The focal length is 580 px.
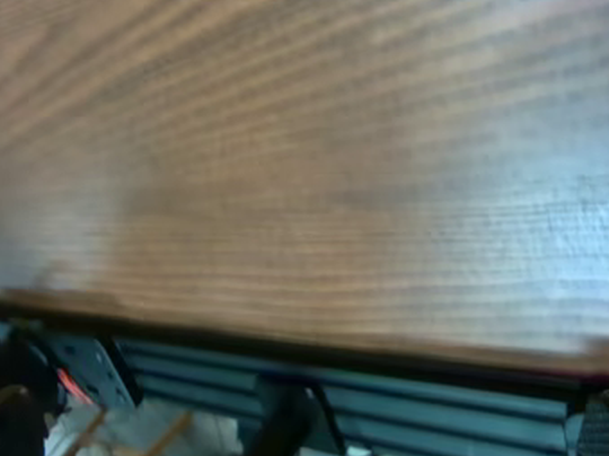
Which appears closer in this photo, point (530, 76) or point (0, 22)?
point (530, 76)

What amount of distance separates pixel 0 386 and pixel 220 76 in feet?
1.009

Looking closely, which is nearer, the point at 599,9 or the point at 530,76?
the point at 599,9

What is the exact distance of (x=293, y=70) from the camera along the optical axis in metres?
0.250

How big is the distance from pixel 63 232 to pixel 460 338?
0.285 metres

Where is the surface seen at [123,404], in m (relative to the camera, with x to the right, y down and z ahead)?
(-0.138, 0.134, 0.447)

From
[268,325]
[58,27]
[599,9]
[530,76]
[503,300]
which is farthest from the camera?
[268,325]

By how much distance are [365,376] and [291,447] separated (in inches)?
2.43

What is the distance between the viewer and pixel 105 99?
32.1 cm

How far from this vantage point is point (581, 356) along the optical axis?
234mm

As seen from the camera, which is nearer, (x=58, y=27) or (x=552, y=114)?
(x=552, y=114)

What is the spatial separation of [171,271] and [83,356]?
0.123m

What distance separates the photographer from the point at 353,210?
27.3 cm

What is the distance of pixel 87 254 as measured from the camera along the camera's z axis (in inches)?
16.34

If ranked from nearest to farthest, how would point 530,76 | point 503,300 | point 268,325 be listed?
point 530,76 → point 503,300 → point 268,325

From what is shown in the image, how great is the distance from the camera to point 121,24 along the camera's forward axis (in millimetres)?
286

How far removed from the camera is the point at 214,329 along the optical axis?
382mm

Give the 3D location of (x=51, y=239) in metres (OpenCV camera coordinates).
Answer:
(-0.187, 0.008, 0.431)

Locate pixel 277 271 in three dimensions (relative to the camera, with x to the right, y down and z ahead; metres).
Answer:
(-0.015, 0.024, 0.322)

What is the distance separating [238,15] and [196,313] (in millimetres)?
203

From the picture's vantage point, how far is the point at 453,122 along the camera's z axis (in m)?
0.226

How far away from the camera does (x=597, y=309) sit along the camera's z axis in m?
0.236

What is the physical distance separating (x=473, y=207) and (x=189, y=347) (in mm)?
214
